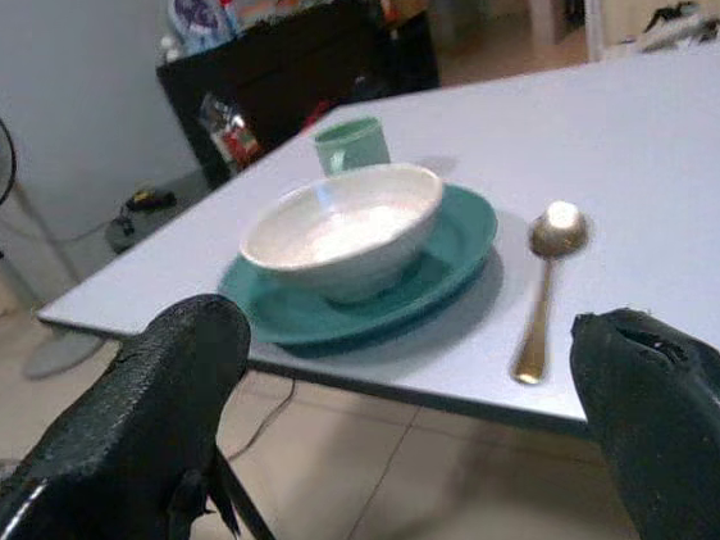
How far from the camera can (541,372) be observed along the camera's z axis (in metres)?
0.284

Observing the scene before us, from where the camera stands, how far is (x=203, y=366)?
80mm

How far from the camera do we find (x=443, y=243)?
400 millimetres

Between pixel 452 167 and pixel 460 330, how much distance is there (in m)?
0.239

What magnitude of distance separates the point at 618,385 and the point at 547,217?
0.329 meters

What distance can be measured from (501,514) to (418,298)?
64.6 centimetres

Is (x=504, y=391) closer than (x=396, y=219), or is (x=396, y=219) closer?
(x=504, y=391)

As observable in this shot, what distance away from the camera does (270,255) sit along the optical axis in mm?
404

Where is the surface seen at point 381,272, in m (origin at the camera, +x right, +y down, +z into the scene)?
(0.015, 0.002, 0.366)

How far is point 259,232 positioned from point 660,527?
365mm

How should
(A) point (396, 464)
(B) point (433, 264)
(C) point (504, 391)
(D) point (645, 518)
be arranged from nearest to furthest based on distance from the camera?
(D) point (645, 518) < (C) point (504, 391) < (B) point (433, 264) < (A) point (396, 464)

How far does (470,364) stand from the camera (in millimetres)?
302

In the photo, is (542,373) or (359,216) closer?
(542,373)

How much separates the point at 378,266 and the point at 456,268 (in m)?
0.056

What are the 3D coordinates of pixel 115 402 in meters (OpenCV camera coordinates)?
(-0.030, 0.016, 0.064)

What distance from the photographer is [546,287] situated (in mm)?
336

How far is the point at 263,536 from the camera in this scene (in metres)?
0.826

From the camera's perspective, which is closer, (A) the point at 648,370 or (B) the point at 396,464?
(A) the point at 648,370

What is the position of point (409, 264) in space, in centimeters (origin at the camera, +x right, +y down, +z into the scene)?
(3.7, -0.4, 39.3)

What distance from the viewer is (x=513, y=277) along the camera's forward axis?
0.353 meters

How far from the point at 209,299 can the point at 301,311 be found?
1.005ft

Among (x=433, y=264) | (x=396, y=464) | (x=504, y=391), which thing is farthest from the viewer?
(x=396, y=464)

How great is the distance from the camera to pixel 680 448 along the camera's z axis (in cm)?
6.8
